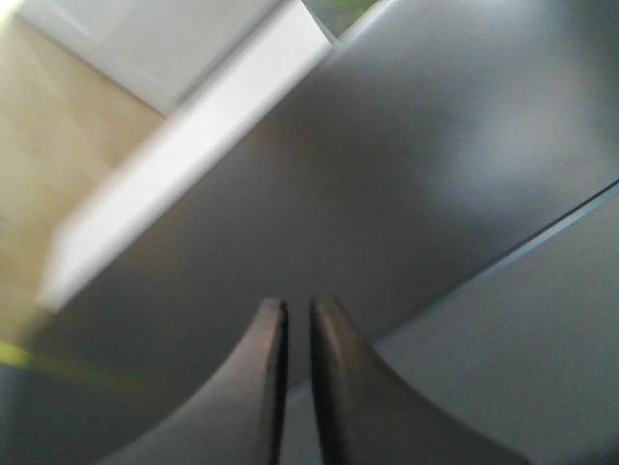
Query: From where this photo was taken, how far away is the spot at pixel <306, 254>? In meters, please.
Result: ~0.671 meters
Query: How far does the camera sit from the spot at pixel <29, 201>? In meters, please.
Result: ~1.869 meters
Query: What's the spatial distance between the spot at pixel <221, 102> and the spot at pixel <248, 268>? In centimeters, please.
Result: ~77.7 centimeters
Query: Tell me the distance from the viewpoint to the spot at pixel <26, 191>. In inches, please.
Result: ~74.6 inches
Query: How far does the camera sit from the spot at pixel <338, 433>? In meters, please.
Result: ~0.102 meters
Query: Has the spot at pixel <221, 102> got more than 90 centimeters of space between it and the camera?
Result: yep
